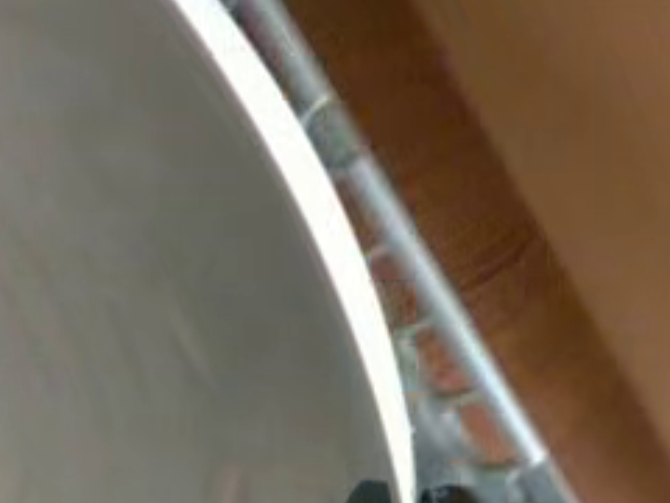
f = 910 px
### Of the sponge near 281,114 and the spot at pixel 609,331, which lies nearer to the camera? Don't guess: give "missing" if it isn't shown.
missing

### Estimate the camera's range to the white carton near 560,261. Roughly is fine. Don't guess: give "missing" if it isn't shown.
missing

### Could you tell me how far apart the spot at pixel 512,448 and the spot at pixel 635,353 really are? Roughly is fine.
10 inches.

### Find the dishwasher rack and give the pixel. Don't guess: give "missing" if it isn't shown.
445,395

